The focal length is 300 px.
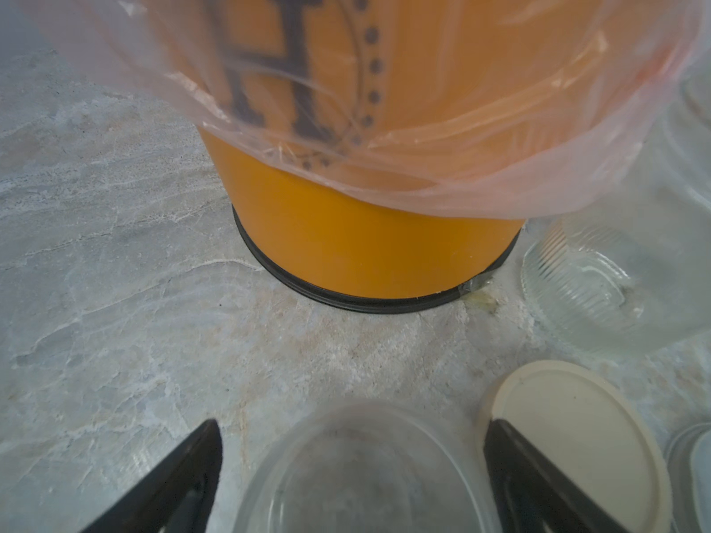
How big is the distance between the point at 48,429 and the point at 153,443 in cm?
6.0

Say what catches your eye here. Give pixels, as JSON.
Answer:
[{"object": "clear jar", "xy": [358, 465]}]

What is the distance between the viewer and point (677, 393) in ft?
0.549

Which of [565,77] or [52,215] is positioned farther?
[52,215]

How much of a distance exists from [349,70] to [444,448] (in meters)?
0.165

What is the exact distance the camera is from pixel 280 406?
0.167 m

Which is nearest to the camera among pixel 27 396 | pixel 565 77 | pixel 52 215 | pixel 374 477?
pixel 565 77

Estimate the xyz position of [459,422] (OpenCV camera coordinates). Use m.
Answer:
(0.057, 0.079, 0.162)

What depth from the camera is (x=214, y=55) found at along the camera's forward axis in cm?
8.5

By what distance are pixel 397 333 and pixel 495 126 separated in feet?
0.415

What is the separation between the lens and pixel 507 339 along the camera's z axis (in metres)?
0.183

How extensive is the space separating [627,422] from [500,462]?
11.8 centimetres

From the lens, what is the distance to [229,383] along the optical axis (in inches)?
6.85

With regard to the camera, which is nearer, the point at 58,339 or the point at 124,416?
the point at 124,416

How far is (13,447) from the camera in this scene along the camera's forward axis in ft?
0.523

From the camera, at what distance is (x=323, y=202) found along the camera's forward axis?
4.78 inches

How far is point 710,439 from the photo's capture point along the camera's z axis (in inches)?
5.96

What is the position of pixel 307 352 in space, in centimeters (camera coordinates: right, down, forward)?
(-2.9, 4.9, 18.2)
